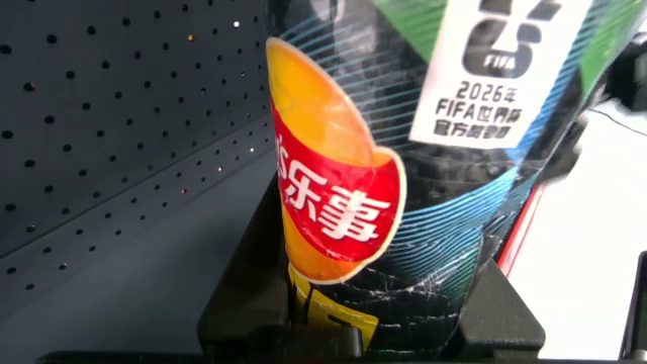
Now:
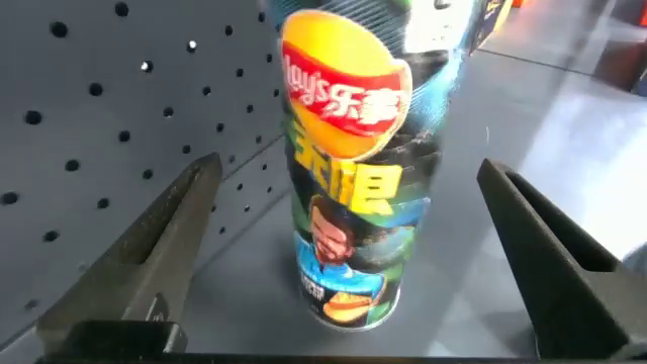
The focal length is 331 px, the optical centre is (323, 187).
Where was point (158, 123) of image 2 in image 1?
[174, 109]
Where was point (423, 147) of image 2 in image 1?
moved
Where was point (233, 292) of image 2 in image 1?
[205, 220]
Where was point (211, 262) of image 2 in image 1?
[193, 202]
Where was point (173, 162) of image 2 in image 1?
[179, 132]
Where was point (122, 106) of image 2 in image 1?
[157, 98]
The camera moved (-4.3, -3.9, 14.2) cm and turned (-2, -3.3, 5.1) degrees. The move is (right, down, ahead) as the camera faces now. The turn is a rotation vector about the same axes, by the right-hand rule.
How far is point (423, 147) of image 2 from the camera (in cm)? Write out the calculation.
Match in image 1: it moved, so can't triangulate
Estimated depth ≈ 11.3 cm
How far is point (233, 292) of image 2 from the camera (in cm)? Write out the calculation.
Match in image 1: (205, 220)
Lens distortion: small
Without the rotation = (205, 220) rotated by (2, 3.3, -5.1) degrees = (229, 217)
Shift in y = 217 − 292 = -75 px
Pixels from centre = 217 − 187 = 30 px
Depth = (focal length × move down − pixels from centre × move ahead) / shift = (331 × (-3.9) − 30 × 14.2) / (-75) = (-1290.9 − 426) / (-75) = -1716.9 / (-75) = 22.9 cm
